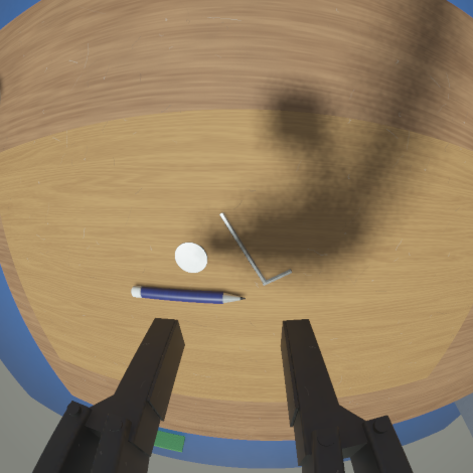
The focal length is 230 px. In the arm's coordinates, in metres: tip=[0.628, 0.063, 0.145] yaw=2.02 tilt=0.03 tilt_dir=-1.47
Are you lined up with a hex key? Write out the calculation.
Hex key: at (249, 256)
Going straight down, the gripper lands at: (242, 250)
Offset right in the image ≈ 0.005 m
Offset up in the image ≈ -0.003 m
Image right, in the arm's axes = (cos(yaw), sin(yaw)) = (cos(2.02), sin(2.02)) = (-0.434, 0.901)
Image up, in the arm's axes = (-sin(yaw), cos(yaw)) = (-0.901, -0.434)
Move = offset right × image right + offset up × image up = 0.005 × (-0.434, 0.901) + (-0.003) × (-0.901, -0.434) = (0.001, 0.006) m
Target = tip + move = (0.628, 0.063) + (0.001, 0.006) = (0.629, 0.069) m
Length of the move = √(0.001² + 0.006²) = 0.006 m
Lined up (within 0.02 m)? 0.006 < 0.02, so yes
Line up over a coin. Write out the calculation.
Coin: at (191, 257)
Going straight down, the gripper lands at: (242, 250)
Offset right in the image ≈ -0.037 m
Offset up in the image ≈ -0.005 m
Image right, in the arm's axes = (cos(yaw), sin(yaw)) = (cos(2.02), sin(2.02)) = (-0.434, 0.901)
Image up, in the arm's axes = (-sin(yaw), cos(yaw)) = (-0.901, -0.434)
Move = offset right × image right + offset up × image up = -0.037 × (-0.434, 0.901) + (-0.005) × (-0.901, -0.434) = (0.021, -0.031) m
Target = tip + move = (0.628, 0.063) + (0.021, -0.031) = (0.649, 0.032) m
Length of the move = √(0.021² + (-0.031)²) = 0.037 m
Lined up before the move (within 0.02 m)? 0.037 ≥ 0.02, so no
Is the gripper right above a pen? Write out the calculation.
Pen: at (184, 295)
Going straight down, the gripper lands at: (242, 250)
Offset right in the image ≈ -0.045 m
Offset up in the image ≈ -0.034 m
Image right, in the arm's axes = (cos(yaw), sin(yaw)) = (cos(2.02), sin(2.02)) = (-0.434, 0.901)
Image up, in the arm's axes = (-sin(yaw), cos(yaw)) = (-0.901, -0.434)
Move = offset right × image right + offset up × image up = -0.045 × (-0.434, 0.901) + (-0.034) × (-0.901, -0.434) = (0.050, -0.026) m
Target = tip + move = (0.628, 0.063) + (0.050, -0.026) = (0.678, 0.037) m
Length of the move = √(0.050² + (-0.026)²) = 0.056 m
Lined up (within 0.02 m)? 0.056 ≥ 0.02, so no
